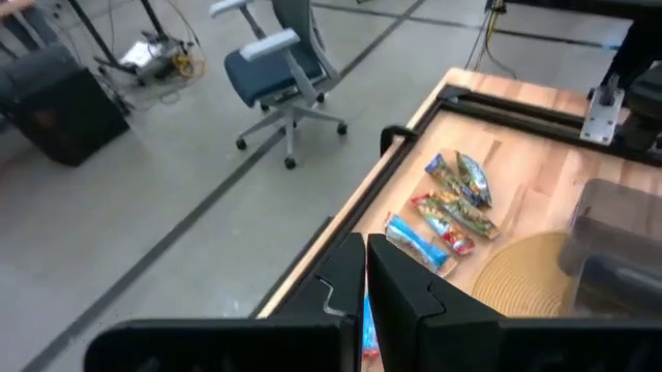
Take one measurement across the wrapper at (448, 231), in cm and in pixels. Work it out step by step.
True size ≈ 12.9 cm
Edges: (418, 198), (468, 253)
Size in the image = √((468 - 418)² + (253 - 198)²) = 74 px
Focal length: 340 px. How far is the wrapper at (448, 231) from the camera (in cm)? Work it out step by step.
Distance = focal length × true size / size in the image = 340 × 12.9 / 74 = 59.3 cm
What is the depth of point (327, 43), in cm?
280.3
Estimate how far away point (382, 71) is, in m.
2.417
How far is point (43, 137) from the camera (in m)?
2.052
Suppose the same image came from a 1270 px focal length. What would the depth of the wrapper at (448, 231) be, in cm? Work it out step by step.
Distance = focal length × true size / size in the image = 1270 × 12.9 / 74 = 221.4 cm
